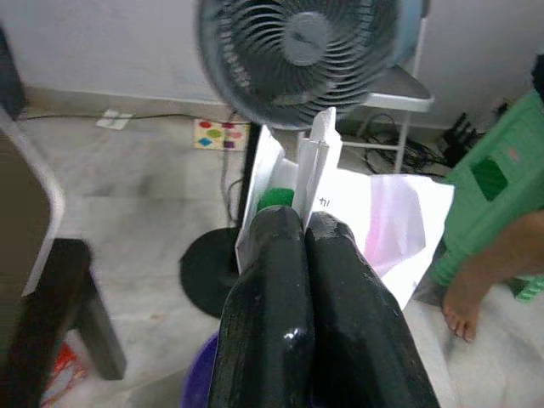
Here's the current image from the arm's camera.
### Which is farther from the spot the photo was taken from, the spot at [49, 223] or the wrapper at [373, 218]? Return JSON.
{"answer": "spot at [49, 223]"}

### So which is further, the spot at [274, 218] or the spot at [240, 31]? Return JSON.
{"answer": "spot at [240, 31]"}

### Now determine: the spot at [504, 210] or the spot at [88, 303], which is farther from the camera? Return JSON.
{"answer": "spot at [504, 210]"}

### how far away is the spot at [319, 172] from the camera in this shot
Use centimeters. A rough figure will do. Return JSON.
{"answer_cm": 11}

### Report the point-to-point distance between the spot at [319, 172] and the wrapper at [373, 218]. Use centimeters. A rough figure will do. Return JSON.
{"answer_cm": 3}

